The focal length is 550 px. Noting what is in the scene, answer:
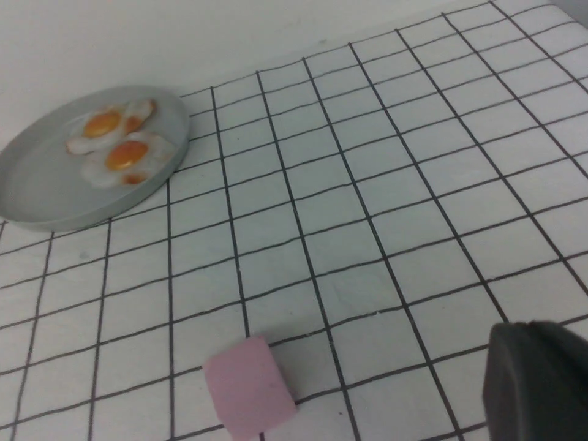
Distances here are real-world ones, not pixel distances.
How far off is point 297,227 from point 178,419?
0.15 meters

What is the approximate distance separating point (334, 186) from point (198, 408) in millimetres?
188

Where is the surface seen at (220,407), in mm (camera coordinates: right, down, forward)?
(-36, 91, 270)

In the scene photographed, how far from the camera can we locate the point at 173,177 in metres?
0.47

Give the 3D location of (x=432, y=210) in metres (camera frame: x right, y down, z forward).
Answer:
(0.094, -0.007, 0.375)

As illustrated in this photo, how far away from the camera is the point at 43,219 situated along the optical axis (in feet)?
1.52

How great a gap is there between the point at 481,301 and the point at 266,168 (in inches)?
8.15

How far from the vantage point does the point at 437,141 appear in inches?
16.67

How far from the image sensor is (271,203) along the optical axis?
16.49 inches

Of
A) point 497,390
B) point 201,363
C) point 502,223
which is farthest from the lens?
point 502,223

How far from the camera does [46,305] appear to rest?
0.40 m

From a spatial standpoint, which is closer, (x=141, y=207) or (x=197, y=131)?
(x=141, y=207)

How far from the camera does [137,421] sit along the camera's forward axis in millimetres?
312

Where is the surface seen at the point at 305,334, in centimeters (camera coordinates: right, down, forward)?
(0.7, 6.8, 32.7)

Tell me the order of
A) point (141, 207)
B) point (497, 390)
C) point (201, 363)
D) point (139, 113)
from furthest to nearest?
point (139, 113) → point (141, 207) → point (201, 363) → point (497, 390)

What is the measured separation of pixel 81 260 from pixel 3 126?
235 mm

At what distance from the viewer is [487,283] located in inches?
12.72

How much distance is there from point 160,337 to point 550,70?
36.8 cm

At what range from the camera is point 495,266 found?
330 mm

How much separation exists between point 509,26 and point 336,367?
14.80 inches

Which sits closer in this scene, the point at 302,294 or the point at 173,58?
the point at 302,294

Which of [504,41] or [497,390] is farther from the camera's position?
[504,41]

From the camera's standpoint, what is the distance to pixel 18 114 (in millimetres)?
566
